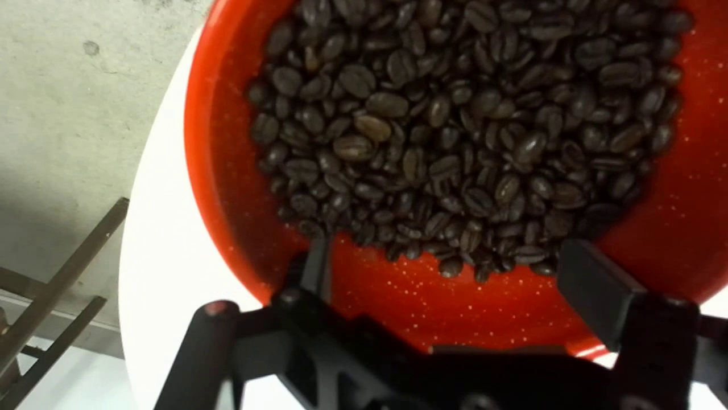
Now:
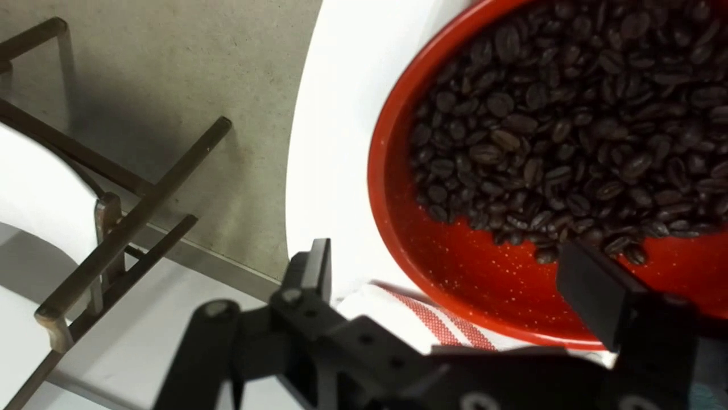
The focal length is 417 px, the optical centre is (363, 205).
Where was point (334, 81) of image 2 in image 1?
[149, 298]
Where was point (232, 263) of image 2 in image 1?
hidden
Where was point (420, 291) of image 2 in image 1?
out of view
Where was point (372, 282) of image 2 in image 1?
out of view
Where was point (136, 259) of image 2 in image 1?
[35, 359]
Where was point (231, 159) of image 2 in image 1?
hidden
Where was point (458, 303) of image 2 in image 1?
out of view
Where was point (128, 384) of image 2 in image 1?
out of view
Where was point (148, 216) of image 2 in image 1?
[41, 317]
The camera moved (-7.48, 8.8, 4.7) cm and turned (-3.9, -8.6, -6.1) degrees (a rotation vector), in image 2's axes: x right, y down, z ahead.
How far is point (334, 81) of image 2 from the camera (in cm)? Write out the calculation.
In image 1: (149, 298)
Lens distortion: small
Corrected for the turn = (149, 298) rotated by (3.9, 8.6, 6.1) degrees = (218, 245)
Shift in y = 245 - 81 = 164 px
Pixels from centre = 245 - 205 = 40 px
Depth = (focal length · move down - pixels from centre · move ahead) / shift = (417 · 8.8 - 40 · 4.7) / 164 = (3669.6 - 188) / 164 = 3481.6 / 164 = 21.2 cm
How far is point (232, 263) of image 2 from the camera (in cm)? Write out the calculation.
In image 1: hidden, so can't triangulate
Estimated depth ≈ 157.4 cm
